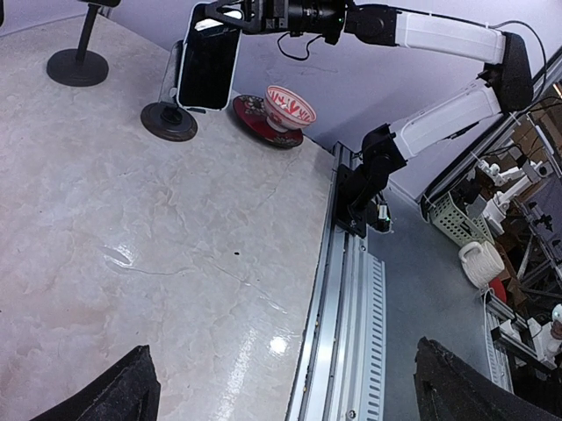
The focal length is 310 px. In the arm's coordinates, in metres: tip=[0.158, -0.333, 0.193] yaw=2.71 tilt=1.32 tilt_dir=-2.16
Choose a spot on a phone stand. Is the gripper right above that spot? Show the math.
Phone stand: pixel (169, 122)
Going straight down, the gripper lands at: (169, 418)
Error right in the image ≈ -0.097 m
Error up in the image ≈ 0.377 m
Image right, in the arm's axes = (cos(yaw), sin(yaw)) = (cos(2.71), sin(2.71)) = (-0.908, 0.418)
Image up, in the arm's axes = (-sin(yaw), cos(yaw)) = (-0.418, -0.908)
Move = error right * image right + error up * image up = -0.097 * (-0.908, 0.418) + 0.377 * (-0.418, -0.908) = (-0.070, -0.383) m
New position = tip + move = (0.158, -0.333) + (-0.070, -0.383) = (0.088, -0.716) m
Distance to move = sqrt((-0.070)^2 + (-0.383)^2) = 0.389 m
Lined up (within 0.02 m)? 0.389 >= 0.02, so no
